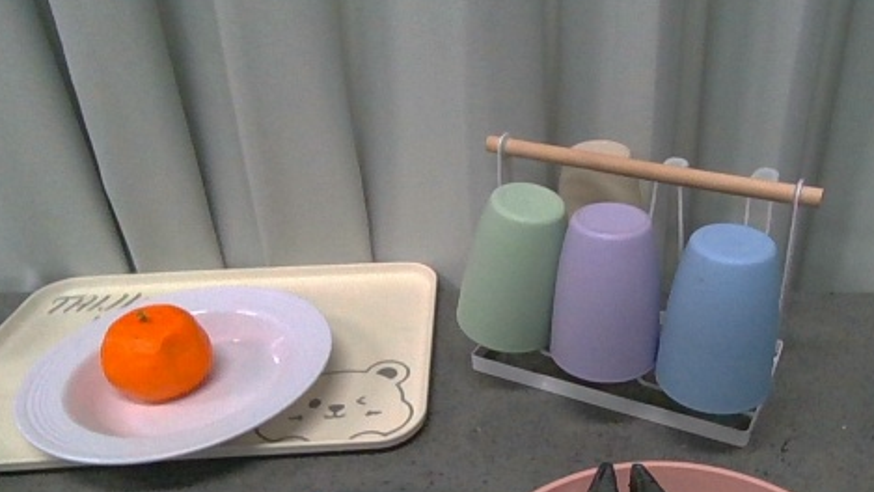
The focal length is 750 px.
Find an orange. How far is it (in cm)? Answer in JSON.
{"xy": [157, 353], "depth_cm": 54.3}
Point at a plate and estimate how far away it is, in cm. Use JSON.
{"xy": [273, 340], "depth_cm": 63.5}
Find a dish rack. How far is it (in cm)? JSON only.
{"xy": [638, 399], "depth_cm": 56.3}
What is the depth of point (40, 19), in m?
0.604
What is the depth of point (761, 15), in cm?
62.1
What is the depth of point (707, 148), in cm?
69.6
